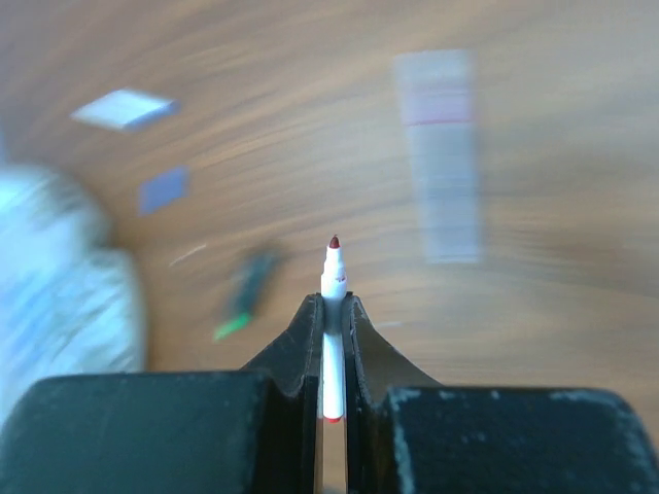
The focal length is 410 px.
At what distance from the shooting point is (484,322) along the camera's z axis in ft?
0.82

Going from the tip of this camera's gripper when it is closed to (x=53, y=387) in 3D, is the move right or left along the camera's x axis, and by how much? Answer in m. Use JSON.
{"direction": "left", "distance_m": 0.023}

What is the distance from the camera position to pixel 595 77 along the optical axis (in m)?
0.19

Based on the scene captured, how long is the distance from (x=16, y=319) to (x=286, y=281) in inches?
9.66

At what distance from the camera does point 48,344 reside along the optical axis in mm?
381

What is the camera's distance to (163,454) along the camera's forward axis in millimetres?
30

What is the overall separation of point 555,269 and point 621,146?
6.8 centimetres

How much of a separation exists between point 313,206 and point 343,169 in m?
0.04

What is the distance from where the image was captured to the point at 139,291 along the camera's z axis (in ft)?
1.53

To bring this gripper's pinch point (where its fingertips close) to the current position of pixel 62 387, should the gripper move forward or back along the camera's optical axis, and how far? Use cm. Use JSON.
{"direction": "back", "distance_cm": 11.6}

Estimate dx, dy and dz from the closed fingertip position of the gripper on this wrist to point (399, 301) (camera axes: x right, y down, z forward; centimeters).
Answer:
(4.4, 1.5, 13.1)

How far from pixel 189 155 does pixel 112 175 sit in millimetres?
148

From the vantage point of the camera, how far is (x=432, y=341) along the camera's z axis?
0.892ft

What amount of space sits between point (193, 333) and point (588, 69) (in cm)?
40.9

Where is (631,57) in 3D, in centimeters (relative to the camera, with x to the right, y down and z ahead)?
(13.4, -8.9, 18.2)

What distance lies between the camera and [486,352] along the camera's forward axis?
252 mm

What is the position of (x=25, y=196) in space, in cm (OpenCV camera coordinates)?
(-33.7, -6.2, 43.1)

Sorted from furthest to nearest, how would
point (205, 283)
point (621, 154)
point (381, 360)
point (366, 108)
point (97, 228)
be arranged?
point (97, 228) → point (205, 283) → point (366, 108) → point (621, 154) → point (381, 360)

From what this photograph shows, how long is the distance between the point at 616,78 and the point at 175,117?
34.0 cm

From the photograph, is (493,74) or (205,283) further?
(205,283)

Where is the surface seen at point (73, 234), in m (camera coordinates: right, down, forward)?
(-0.283, -0.021, 0.430)

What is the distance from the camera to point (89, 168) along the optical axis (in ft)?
1.60

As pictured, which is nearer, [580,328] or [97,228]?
[580,328]

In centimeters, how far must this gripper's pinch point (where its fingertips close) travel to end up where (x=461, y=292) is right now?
13.1

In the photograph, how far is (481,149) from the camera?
22.7 centimetres

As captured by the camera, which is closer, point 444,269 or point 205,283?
point 444,269

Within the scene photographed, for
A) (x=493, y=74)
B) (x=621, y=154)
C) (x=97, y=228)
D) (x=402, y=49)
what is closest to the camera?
(x=621, y=154)
